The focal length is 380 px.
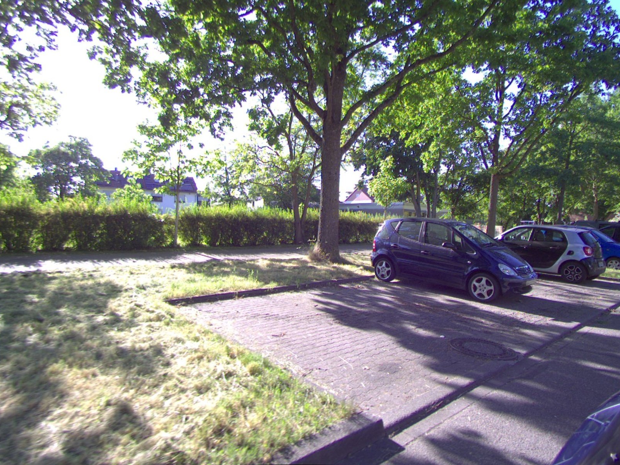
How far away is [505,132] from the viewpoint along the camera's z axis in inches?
674

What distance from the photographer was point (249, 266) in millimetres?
10733

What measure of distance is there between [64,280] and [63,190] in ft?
145

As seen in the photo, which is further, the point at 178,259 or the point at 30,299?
the point at 178,259

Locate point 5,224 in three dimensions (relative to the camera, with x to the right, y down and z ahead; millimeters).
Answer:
(-10378, -248, 12608)

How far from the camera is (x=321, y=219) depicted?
12.4 m

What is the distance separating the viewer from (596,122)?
25078mm

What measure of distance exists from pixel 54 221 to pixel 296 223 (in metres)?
11.3

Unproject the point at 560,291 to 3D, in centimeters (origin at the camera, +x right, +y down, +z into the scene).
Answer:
(586, 132, 933)

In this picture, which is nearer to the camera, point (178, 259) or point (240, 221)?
point (178, 259)

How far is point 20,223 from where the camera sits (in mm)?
12633

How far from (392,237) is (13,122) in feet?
39.2

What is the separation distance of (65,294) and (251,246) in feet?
41.6

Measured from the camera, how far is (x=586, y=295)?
901cm

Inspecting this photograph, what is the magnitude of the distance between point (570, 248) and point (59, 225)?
54.5ft

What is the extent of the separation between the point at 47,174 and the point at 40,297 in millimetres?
43208

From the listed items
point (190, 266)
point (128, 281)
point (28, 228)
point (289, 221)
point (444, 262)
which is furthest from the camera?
point (289, 221)

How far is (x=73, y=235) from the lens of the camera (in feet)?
45.3

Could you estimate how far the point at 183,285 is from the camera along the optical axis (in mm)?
6783

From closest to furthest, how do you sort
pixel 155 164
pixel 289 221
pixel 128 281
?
pixel 128 281, pixel 155 164, pixel 289 221

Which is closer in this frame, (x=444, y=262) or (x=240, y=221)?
(x=444, y=262)

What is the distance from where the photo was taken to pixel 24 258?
11304 millimetres

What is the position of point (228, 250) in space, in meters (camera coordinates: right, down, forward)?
(-3.49, 0.75, 16.32)
